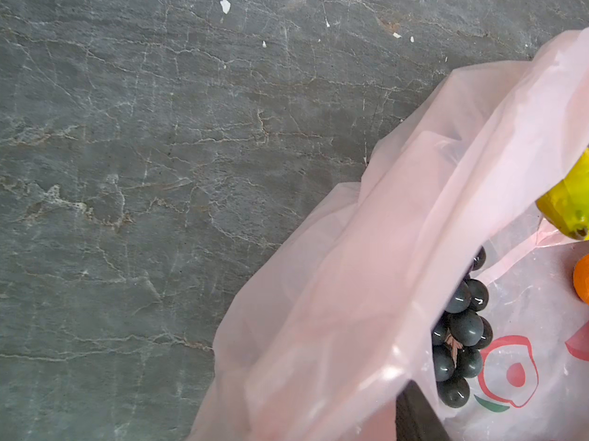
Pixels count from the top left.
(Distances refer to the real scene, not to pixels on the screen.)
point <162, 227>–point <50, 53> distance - 108 millimeters
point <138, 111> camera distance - 197 millimeters
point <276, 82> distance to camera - 218 millimeters
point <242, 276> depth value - 182 millimeters
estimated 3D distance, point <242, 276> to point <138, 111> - 105 millimeters
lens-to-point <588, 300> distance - 202 millimeters
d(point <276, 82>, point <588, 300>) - 271 millimeters
